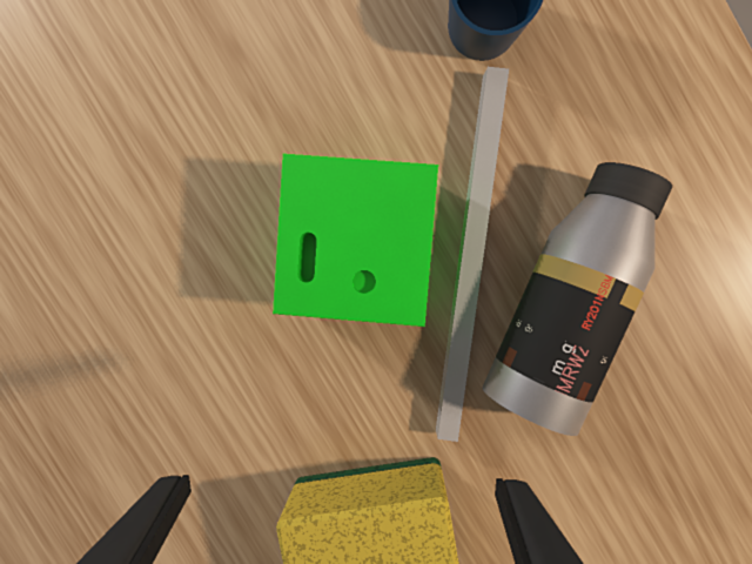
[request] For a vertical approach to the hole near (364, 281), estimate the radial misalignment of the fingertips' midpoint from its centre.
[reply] Approximately 4.1 cm.
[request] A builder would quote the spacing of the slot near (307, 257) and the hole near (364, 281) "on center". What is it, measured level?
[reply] Approximately 2.4 cm.
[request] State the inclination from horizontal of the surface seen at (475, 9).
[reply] Approximately 0°.
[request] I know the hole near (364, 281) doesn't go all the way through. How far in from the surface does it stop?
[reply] Approximately 0.4 cm.
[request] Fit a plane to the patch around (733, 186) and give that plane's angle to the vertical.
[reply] Approximately 90°.
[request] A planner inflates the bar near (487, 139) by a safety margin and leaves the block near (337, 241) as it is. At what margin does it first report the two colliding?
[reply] Approximately 1.5 cm.
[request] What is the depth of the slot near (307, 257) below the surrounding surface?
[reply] Approximately 1.0 cm.
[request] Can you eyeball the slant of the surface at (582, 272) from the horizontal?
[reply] Approximately 28°.
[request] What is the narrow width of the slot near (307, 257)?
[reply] Approximately 0.7 cm.
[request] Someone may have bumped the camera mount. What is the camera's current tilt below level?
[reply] Approximately 85°.
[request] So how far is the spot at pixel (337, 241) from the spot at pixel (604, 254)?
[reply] Approximately 10.1 cm.
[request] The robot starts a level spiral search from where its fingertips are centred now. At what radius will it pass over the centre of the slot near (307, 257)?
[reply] Approximately 5.5 cm.
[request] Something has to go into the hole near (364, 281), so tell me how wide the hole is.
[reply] Approximately 0.9 cm.
